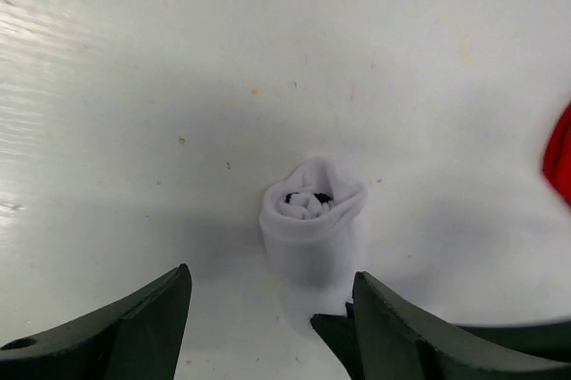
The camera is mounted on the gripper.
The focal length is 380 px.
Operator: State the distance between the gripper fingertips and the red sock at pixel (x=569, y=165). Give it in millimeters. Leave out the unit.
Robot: 289
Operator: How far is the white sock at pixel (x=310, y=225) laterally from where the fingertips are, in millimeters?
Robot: 16 to the right
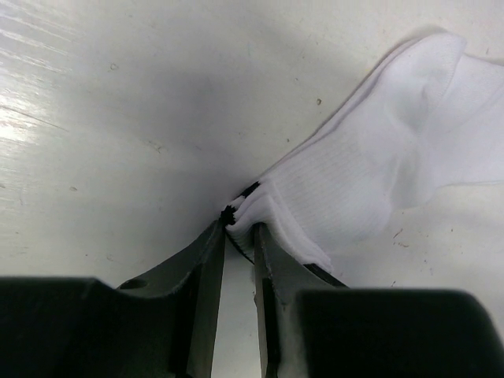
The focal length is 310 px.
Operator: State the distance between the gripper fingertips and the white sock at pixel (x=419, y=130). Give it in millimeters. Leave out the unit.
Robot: 120
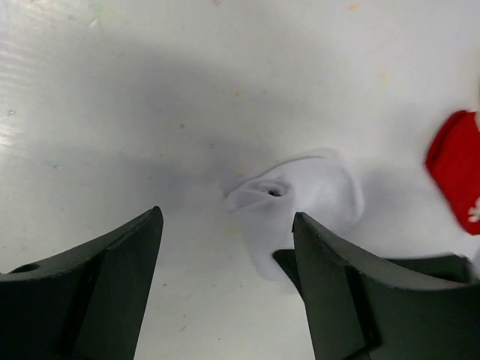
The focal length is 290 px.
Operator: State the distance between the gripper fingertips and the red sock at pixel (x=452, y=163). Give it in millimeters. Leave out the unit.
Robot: 325
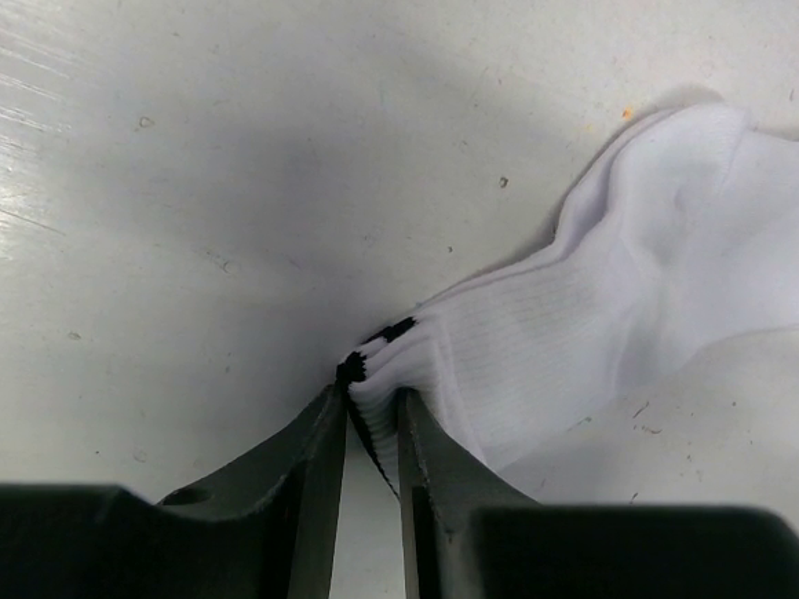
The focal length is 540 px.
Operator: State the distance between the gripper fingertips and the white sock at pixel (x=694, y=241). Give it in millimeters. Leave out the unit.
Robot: 124
